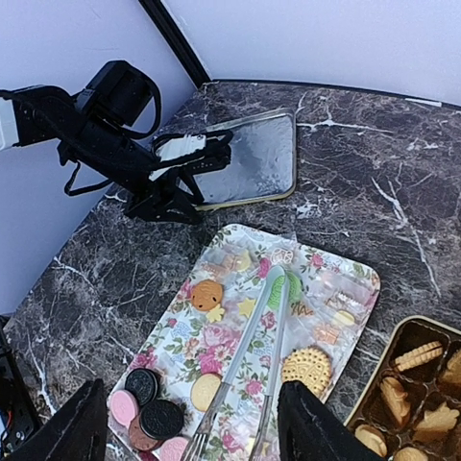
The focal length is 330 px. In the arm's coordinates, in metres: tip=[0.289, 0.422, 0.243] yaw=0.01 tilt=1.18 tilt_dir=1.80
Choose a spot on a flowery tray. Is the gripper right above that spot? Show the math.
Flowery tray: pixel (186, 346)
Spot straight below the gripper: (309, 428)
Offset right in the image ≈ -0.127 m
Offset up in the image ≈ 0.107 m
Image right, in the arm's axes = (cos(yaw), sin(yaw)) = (cos(0.01), sin(0.01)) = (1.000, 0.010)
Image up, in the arm's axes = (-sin(yaw), cos(yaw)) = (-0.010, 1.000)
Move = offset right × image right + offset up × image up = -0.127 × (1.000, 0.010) + 0.107 × (-0.010, 1.000) = (-0.128, 0.106) m
New position = tip + move = (0.289, 0.422) + (-0.128, 0.106) = (0.161, 0.528) m
Length of the move = √((-0.128)² + 0.106²) = 0.166 m
Lined up (within 0.02 m)? 0.166 ≥ 0.02, so no
